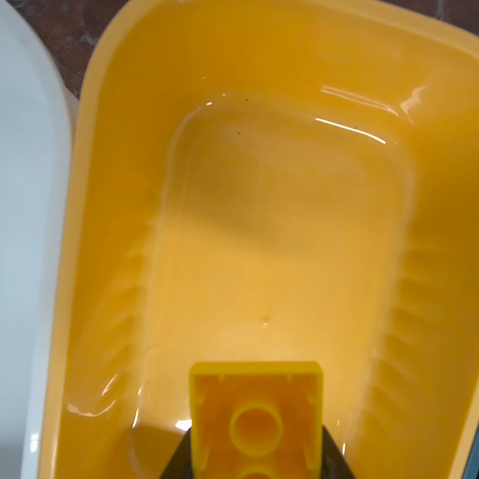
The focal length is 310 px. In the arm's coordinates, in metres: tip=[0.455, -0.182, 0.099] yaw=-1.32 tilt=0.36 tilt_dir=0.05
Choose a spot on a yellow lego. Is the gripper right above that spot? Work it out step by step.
Yellow lego: at (255, 424)
Where the gripper would land: (254, 447)
Gap right in the image: about -0.001 m
Gap up in the image: about 0.019 m
Image right, in the arm's axes = (cos(yaw), sin(yaw)) = (cos(-1.32), sin(-1.32)) = (0.248, -0.969)
Image up, in the arm's axes = (-sin(yaw), cos(yaw)) = (0.969, 0.248)
Move = gap right * image right + gap up * image up = -0.001 * (0.248, -0.969) + 0.019 * (0.969, 0.248) = (0.018, 0.006) m
Target = tip + move = (0.455, -0.182) + (0.018, 0.006) = (0.473, -0.176) m
Length of the move = sqrt(0.018^2 + 0.006^2) = 0.019 m
Lined up (within 0.02 m)? 0.019 < 0.02, so yes
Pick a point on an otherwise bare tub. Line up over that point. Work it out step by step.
Otherwise bare tub: at (271, 211)
Where the gripper would land: (254, 447)
Gap right in the image: about 0.015 m
Gap up in the image: about 0.071 m
Image right, in the arm's axes = (cos(yaw), sin(yaw)) = (cos(-1.32), sin(-1.32)) = (0.248, -0.969)
Image up, in the arm's axes = (-sin(yaw), cos(yaw)) = (0.969, 0.248)
Move = gap right * image right + gap up * image up = 0.015 * (0.248, -0.969) + 0.071 * (0.969, 0.248) = (0.073, 0.003) m
Target = tip + move = (0.455, -0.182) + (0.073, 0.003) = (0.528, -0.179) m
Length of the move = sqrt(0.073^2 + 0.003^2) = 0.073 m
Lined up to begin with (within 0.02 m)? 0.073 >= 0.02, so no
